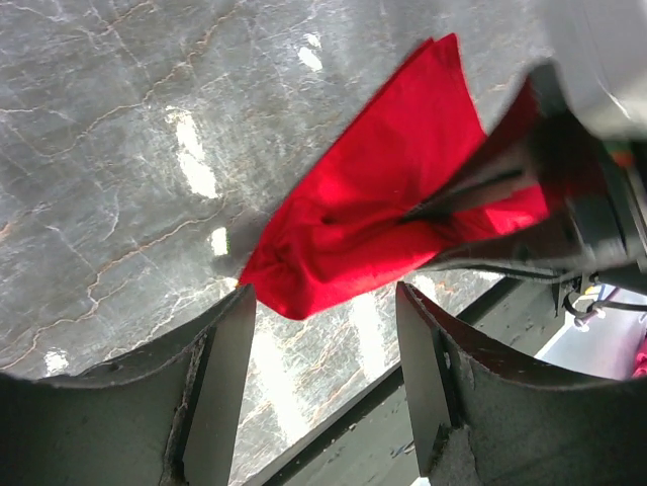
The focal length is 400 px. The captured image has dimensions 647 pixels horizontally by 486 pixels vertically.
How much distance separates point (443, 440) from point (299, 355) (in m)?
0.151

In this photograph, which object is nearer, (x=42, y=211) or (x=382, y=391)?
(x=42, y=211)

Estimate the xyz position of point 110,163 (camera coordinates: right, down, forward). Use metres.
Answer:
(-0.082, -0.030, 0.148)

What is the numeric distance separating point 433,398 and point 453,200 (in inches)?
5.54

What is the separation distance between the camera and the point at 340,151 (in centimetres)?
21.0

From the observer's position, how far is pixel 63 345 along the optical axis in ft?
0.507

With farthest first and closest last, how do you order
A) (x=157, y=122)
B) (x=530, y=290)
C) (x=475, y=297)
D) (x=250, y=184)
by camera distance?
1. (x=530, y=290)
2. (x=475, y=297)
3. (x=250, y=184)
4. (x=157, y=122)

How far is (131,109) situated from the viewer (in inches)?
5.81

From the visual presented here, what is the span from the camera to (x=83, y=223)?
14.8 cm

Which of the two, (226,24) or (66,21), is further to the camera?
(226,24)

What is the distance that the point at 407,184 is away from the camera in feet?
0.797

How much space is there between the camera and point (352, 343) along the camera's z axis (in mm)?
258

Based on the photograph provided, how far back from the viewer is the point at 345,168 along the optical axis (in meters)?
0.214

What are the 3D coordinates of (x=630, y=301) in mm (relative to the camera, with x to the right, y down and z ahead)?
(415, 78, 541)

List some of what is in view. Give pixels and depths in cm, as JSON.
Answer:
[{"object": "napkin", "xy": [364, 218], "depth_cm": 22.0}]

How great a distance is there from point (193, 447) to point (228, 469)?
0.035 meters

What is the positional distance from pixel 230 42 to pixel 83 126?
6.7 centimetres

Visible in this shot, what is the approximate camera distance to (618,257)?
0.130 m
